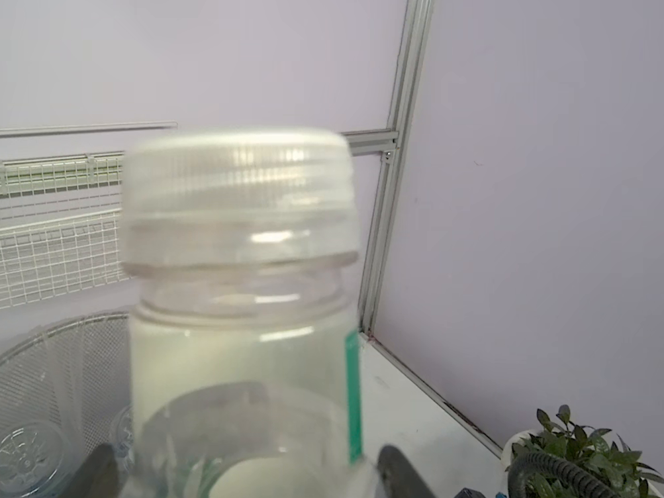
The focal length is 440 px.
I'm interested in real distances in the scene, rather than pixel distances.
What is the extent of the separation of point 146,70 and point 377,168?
47.9cm

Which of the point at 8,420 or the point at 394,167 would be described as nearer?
the point at 8,420

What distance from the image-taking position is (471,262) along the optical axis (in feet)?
2.707

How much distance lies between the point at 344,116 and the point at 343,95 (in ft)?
0.111

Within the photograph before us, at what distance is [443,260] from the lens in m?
0.869

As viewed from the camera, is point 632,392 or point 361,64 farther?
point 361,64

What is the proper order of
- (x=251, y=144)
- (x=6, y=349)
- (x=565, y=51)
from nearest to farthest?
(x=251, y=144) → (x=6, y=349) → (x=565, y=51)

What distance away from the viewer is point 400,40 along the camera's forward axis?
0.799 m

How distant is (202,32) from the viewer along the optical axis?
56.6cm

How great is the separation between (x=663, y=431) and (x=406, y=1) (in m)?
0.679

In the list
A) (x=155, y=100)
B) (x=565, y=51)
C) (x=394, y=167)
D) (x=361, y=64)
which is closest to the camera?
(x=155, y=100)

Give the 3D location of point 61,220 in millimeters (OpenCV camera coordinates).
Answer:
(-353, -34, 529)

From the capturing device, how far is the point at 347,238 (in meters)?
0.082

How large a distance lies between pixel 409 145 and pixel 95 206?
573 mm

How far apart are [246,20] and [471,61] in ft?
1.208

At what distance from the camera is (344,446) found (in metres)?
0.083

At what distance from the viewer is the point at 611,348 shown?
692 millimetres

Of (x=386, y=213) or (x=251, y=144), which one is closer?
(x=251, y=144)

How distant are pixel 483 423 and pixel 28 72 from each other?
0.877 m

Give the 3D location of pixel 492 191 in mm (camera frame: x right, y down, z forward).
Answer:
(247, -89, 770)

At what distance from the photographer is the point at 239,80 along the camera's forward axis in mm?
628

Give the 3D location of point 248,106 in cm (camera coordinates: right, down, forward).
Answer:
(-12.9, -20.2, 65.4)

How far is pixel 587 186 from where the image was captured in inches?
26.25
